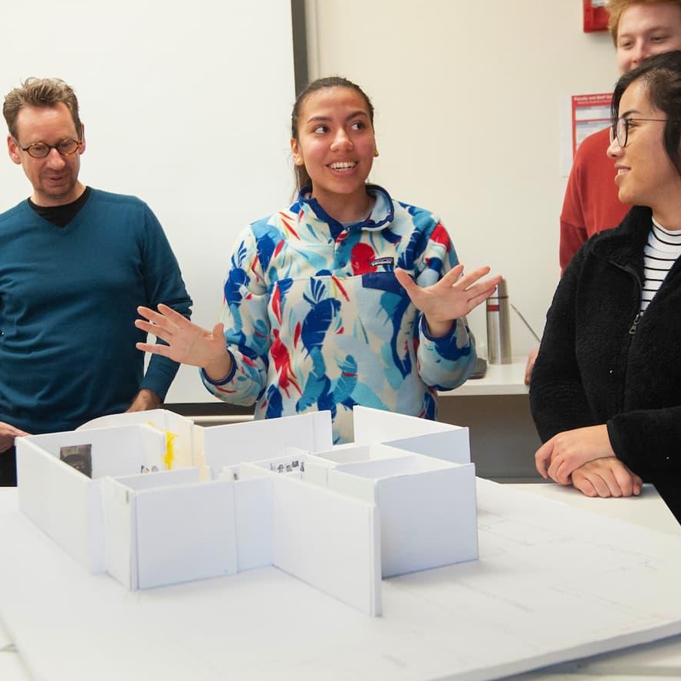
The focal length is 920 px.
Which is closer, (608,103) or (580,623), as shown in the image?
(580,623)

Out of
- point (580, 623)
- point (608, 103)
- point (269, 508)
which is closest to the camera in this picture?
point (580, 623)

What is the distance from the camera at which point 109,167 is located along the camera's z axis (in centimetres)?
323

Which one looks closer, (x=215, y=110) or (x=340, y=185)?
(x=340, y=185)

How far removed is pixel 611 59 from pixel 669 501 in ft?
6.45

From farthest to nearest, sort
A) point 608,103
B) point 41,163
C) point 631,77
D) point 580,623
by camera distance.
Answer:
point 608,103, point 41,163, point 631,77, point 580,623

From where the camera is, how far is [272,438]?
146 cm

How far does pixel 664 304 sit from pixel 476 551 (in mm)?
679

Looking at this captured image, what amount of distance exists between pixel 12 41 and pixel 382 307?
6.69 ft

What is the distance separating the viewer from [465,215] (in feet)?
10.5

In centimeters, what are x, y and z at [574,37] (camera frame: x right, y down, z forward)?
(78, -101, 306)

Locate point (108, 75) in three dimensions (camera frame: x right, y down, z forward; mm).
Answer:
(-808, -923, 3203)

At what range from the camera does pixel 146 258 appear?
260 centimetres

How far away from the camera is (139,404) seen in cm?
244

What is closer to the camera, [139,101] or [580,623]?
[580,623]

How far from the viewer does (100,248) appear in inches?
98.9

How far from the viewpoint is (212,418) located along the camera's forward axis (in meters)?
3.23

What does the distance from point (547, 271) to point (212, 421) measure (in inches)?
50.1

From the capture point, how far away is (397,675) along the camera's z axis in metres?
0.82

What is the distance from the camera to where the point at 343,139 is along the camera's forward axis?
2.03 metres

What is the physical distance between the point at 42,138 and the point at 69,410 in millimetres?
734

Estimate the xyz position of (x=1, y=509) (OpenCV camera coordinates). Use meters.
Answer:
(-0.55, 0.28, 1.50)

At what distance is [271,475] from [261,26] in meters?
2.32
